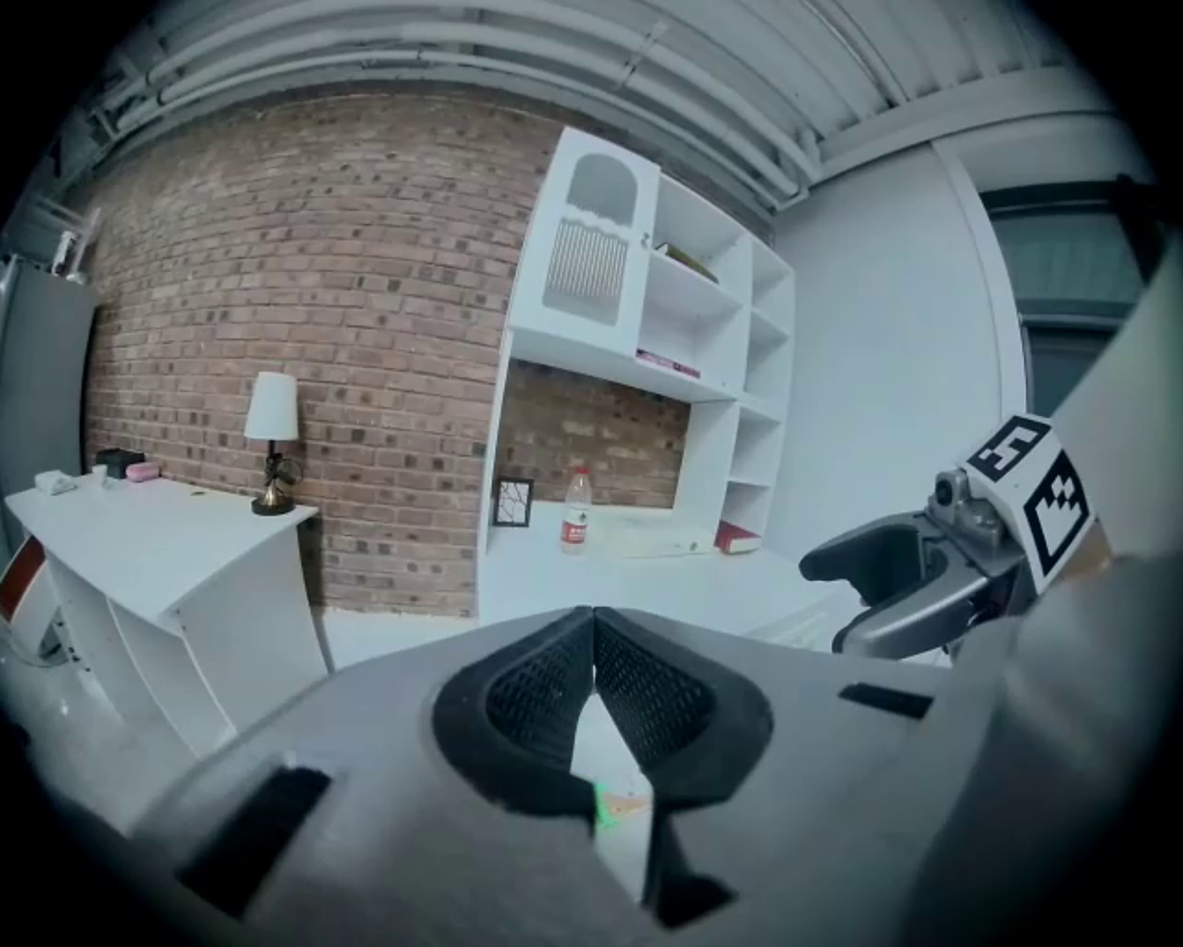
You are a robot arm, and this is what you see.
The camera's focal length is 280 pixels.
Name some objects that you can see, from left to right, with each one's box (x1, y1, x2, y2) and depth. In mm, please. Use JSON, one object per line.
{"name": "white shelf cabinet", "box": [477, 129, 795, 616], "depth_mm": 599}
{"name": "white desk", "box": [479, 501, 834, 634], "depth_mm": 569}
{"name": "plastic bottle", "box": [560, 466, 592, 553], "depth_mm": 680}
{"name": "red book", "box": [715, 522, 762, 555], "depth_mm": 846}

